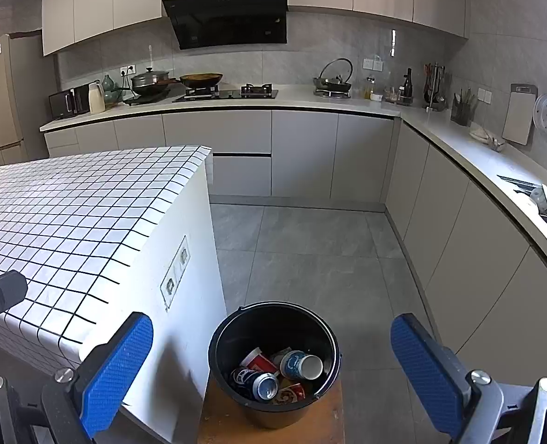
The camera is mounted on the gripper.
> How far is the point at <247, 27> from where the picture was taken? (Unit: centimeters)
Approximately 178.6 centimeters.
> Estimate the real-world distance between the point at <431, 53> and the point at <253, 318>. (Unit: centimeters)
Approximately 246.8 centimeters.
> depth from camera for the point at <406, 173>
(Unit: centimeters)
Approximately 165.0 centimeters.
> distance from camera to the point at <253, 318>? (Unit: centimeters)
Approximately 57.6 centimeters.
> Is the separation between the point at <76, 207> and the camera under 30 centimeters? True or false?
False.
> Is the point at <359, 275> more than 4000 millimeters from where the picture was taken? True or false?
False.
